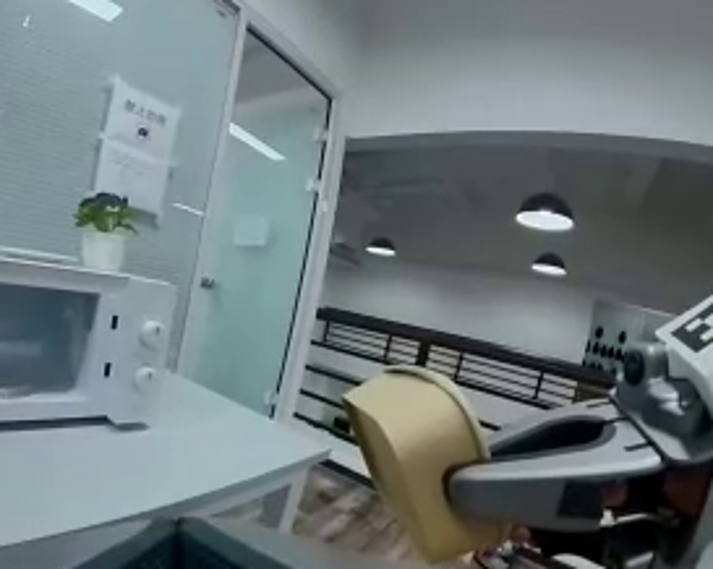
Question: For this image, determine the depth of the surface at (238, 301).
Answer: It's about 242.7 centimeters away.

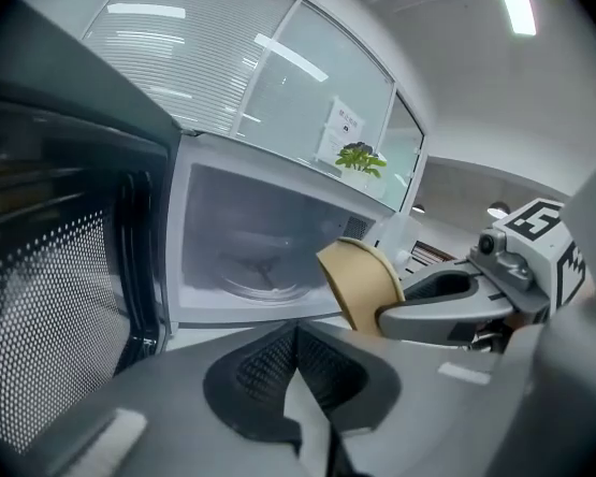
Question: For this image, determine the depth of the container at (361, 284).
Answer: It's about 12.2 centimeters away.

